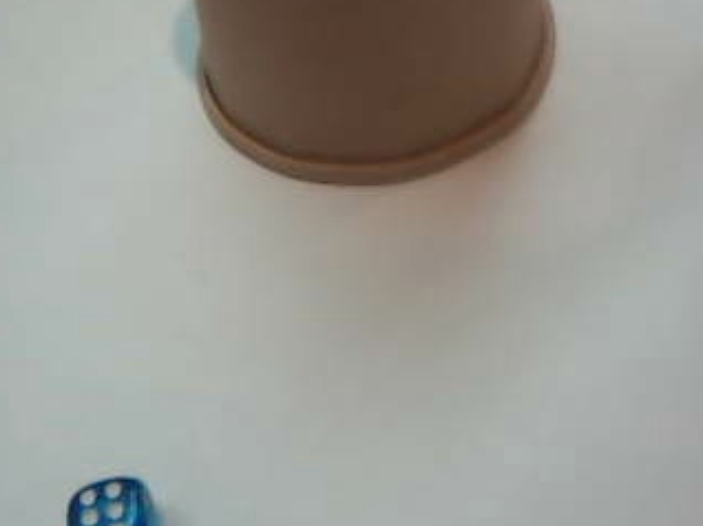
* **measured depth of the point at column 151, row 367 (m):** 0.17
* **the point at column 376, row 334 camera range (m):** 0.17
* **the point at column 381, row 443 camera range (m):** 0.16
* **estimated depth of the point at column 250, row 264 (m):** 0.18
